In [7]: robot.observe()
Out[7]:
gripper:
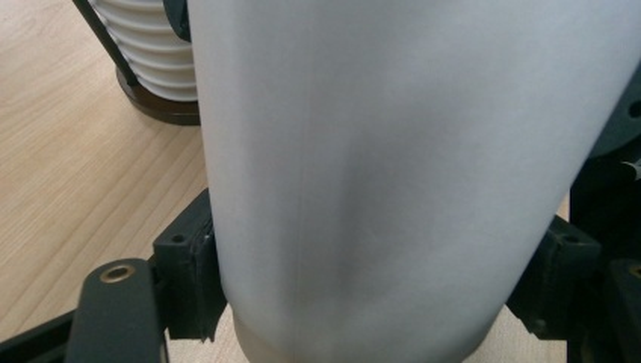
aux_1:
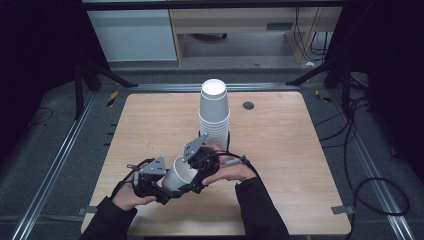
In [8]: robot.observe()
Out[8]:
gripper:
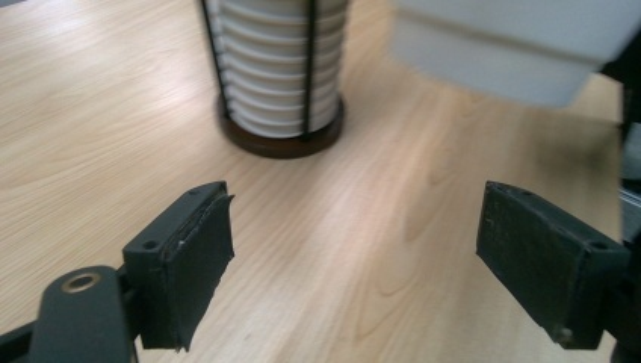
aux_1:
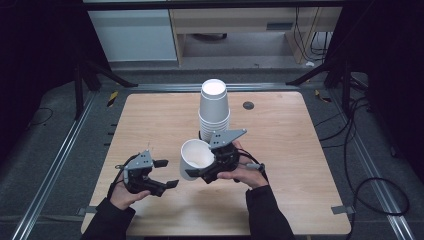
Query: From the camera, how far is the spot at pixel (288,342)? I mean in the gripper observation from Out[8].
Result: roughly 16.8 cm
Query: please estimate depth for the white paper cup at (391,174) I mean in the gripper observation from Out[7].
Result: roughly 4.6 cm
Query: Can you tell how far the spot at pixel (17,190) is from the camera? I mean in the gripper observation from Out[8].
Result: roughly 20.9 cm
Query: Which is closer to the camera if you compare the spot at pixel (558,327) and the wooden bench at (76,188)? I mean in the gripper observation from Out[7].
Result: the spot at pixel (558,327)
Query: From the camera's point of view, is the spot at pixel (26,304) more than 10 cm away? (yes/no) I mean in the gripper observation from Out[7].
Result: yes
